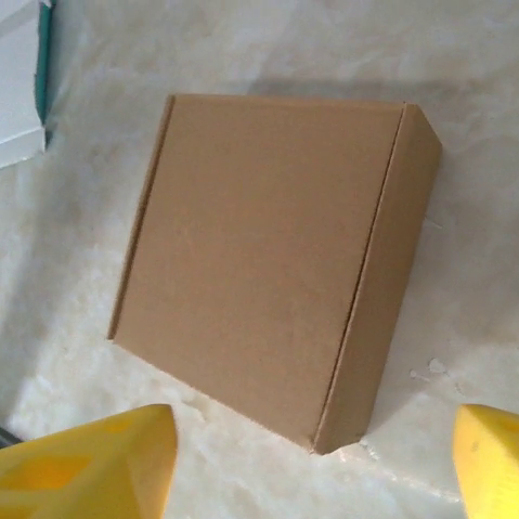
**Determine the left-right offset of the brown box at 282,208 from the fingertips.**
14 mm left.

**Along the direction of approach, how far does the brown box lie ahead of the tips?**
123 mm.

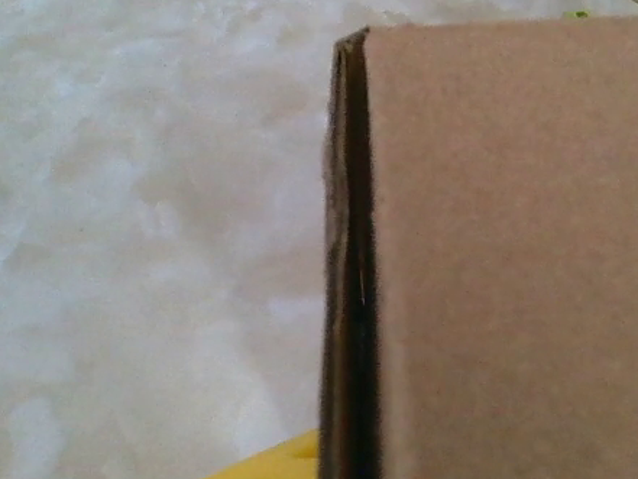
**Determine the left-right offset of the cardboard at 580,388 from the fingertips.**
15 mm right.

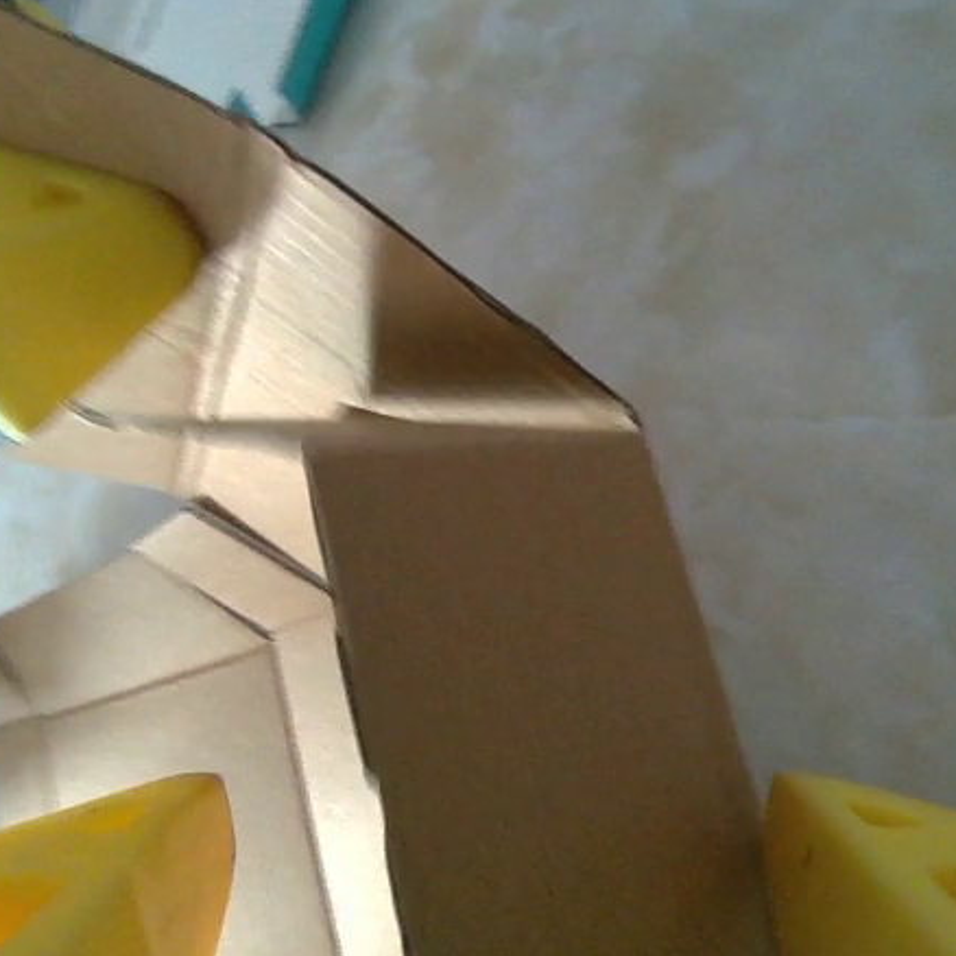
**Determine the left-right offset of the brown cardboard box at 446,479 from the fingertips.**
5 mm left.

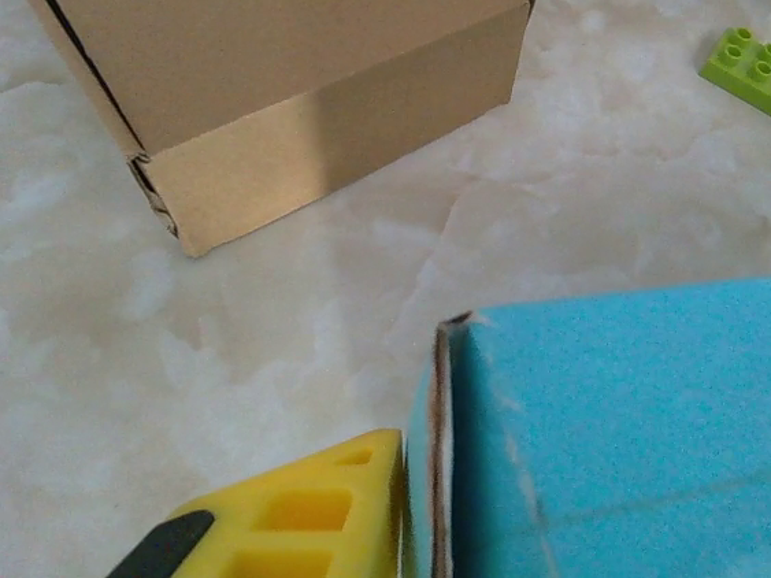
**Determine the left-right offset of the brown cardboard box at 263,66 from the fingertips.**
53 mm left.

